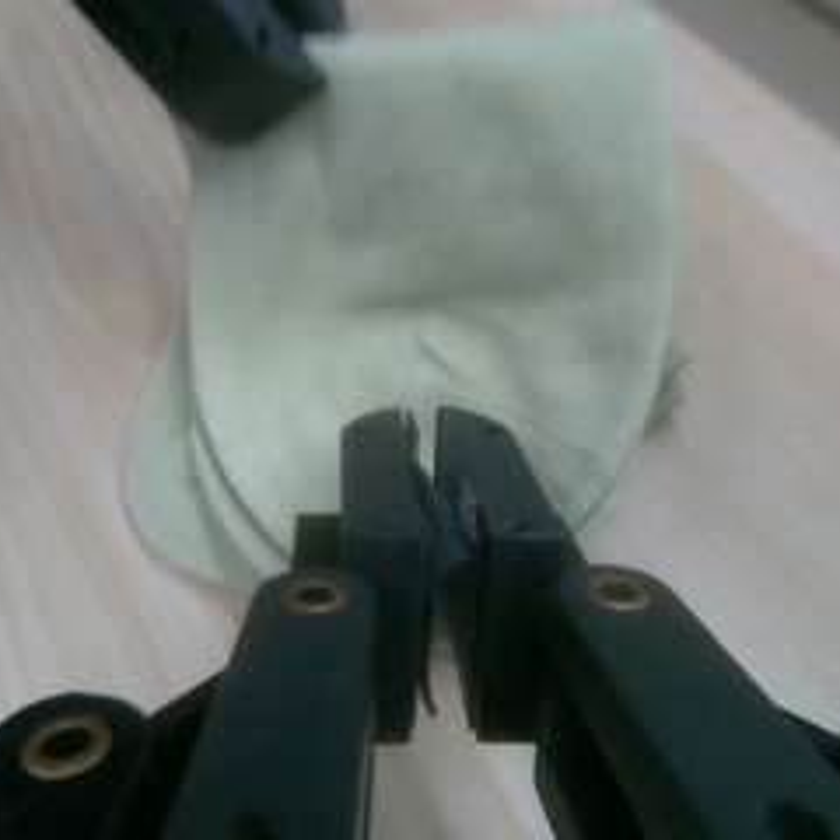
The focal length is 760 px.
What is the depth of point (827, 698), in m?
0.117
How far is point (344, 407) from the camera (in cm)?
11.6
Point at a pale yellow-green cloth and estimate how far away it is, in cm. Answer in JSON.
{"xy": [435, 229], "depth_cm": 10.2}
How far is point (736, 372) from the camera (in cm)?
14.6
